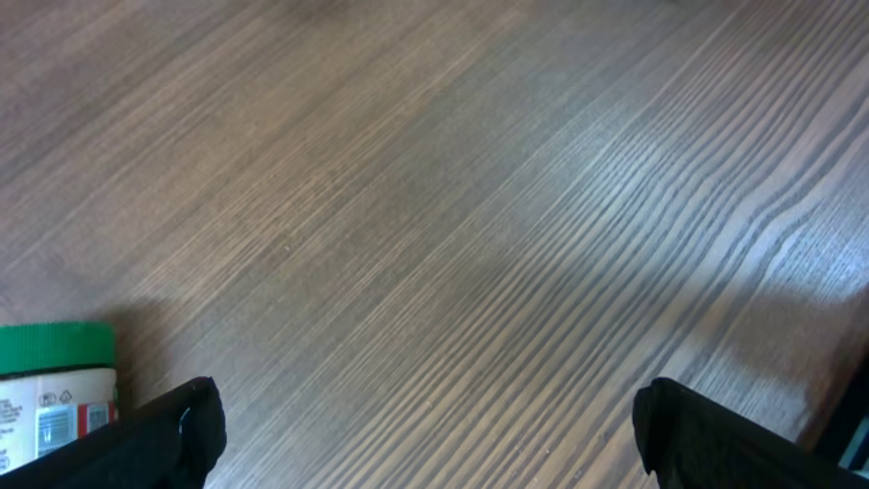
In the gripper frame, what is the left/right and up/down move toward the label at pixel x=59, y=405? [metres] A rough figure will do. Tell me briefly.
Go 0.18 m to the left and 0.09 m down.
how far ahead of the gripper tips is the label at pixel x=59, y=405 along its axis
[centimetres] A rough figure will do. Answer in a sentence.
The approach depth from the fingertips to the label at pixel x=59, y=405 is about 8 cm.
